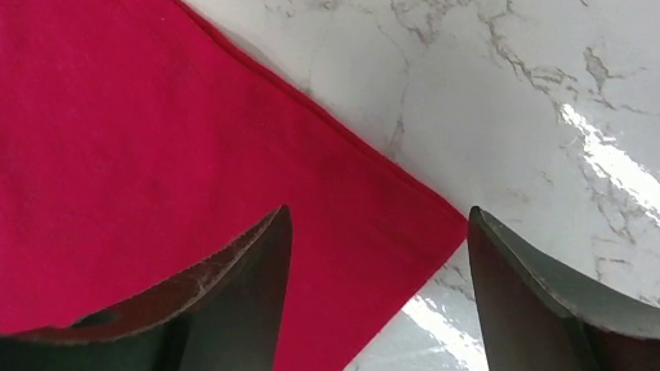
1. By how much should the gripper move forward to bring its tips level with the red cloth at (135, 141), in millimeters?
44 millimeters
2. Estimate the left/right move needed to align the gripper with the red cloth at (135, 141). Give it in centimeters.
left: 9.1 centimeters
